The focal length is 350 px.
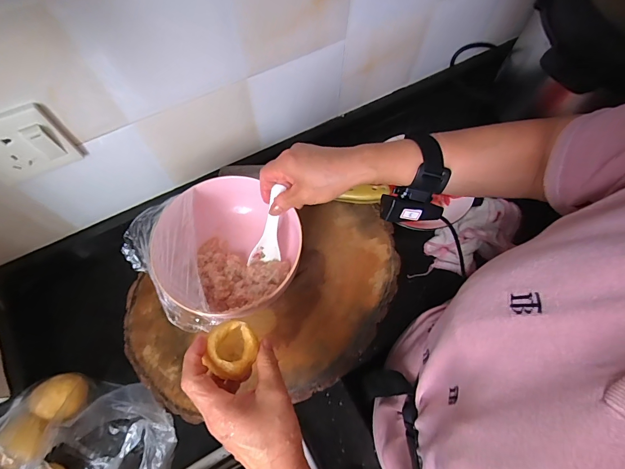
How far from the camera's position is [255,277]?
1.495 ft

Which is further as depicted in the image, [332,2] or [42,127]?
[332,2]

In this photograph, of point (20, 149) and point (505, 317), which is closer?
point (505, 317)

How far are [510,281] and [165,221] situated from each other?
0.379 metres

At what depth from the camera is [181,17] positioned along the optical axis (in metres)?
0.358

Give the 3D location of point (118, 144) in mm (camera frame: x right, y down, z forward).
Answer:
(-243, -112, 438)

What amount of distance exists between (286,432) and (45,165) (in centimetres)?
38.7

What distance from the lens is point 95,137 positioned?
0.410 m

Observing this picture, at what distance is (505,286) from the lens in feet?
0.771

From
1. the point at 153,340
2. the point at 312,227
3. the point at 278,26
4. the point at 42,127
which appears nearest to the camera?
the point at 42,127

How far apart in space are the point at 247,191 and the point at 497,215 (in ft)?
1.292

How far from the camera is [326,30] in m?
0.446

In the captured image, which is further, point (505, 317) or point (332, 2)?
point (332, 2)

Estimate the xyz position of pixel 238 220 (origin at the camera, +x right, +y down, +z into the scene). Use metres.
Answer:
(-0.105, -0.020, 0.500)

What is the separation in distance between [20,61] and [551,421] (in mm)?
479

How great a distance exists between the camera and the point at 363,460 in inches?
18.41

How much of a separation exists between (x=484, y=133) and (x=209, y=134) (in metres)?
0.360

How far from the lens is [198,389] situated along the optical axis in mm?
289

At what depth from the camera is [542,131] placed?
1.137ft

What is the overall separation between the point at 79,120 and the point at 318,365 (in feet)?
1.297

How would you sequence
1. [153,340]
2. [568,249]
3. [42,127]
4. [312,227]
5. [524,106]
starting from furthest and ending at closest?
[524,106], [312,227], [153,340], [42,127], [568,249]

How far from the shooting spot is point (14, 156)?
370 mm

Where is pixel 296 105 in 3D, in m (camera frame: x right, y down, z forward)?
(-0.024, -0.198, 0.537)
